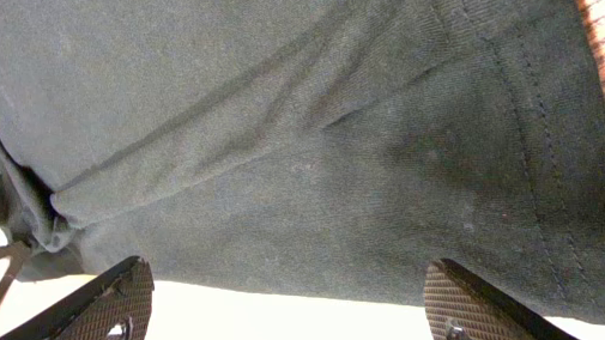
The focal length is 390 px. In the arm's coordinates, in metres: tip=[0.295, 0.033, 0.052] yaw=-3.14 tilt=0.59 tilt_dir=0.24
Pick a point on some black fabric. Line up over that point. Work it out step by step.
Black fabric: pixel (273, 105)
Where the gripper would land: (378, 162)
Error right in the picture ≈ -0.045 m
Error up in the picture ≈ 0.009 m
Picture right, in the arm's axes = (cos(yaw), sin(yaw)) = (cos(-3.14), sin(-3.14)) = (-1.000, -0.002)
Picture up, in the arm's axes = (-sin(yaw), cos(yaw)) = (0.002, -1.000)
Move = error right × picture right + error up × picture up = -0.045 × (-1.000, -0.002) + 0.009 × (0.002, -1.000) = (0.045, -0.009) m
Target = tip + move = (0.295, 0.033) + (0.045, -0.009) = (0.340, 0.024) m
Distance to move = √(0.045² + (-0.009)²) = 0.046 m
Lined up to begin with (within 0.02 m)? 0.046 ≥ 0.02, so no
